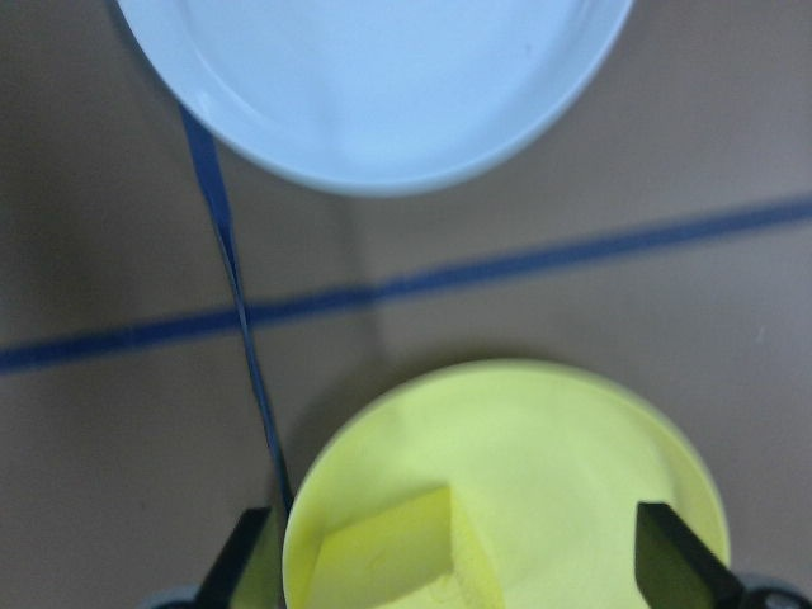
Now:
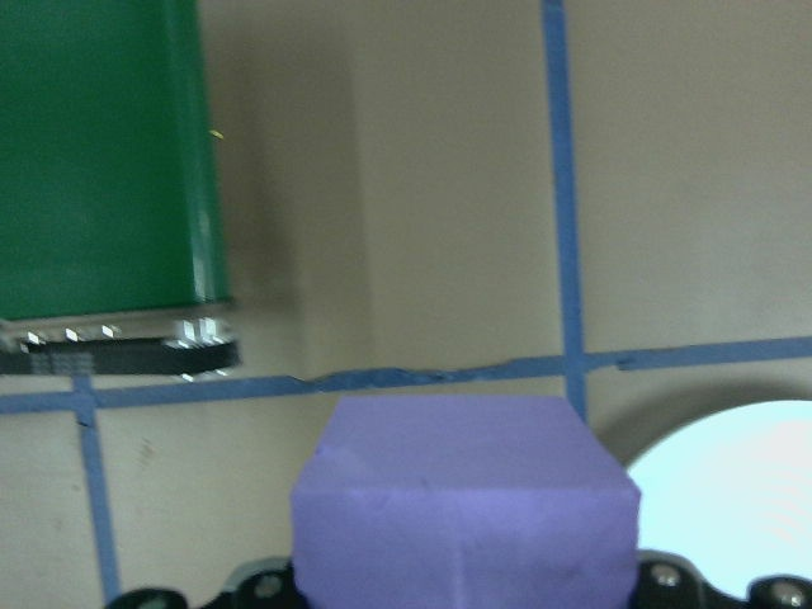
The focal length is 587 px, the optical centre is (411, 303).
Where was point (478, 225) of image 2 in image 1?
out of view
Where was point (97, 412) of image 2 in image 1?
out of view
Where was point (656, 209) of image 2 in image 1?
out of view
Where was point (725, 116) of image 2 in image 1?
out of view
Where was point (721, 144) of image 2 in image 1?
out of view
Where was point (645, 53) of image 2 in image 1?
out of view
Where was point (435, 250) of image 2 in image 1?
out of view
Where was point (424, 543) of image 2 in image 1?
out of view
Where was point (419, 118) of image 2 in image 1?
out of view
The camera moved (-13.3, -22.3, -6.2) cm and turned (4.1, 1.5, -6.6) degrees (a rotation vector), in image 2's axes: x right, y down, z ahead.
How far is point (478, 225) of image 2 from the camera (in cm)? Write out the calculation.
In image 1: out of view, so can't triangulate
Depth: about 30.0 cm
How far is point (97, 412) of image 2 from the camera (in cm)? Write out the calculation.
In image 1: out of view, so can't triangulate
Depth: about 32.0 cm
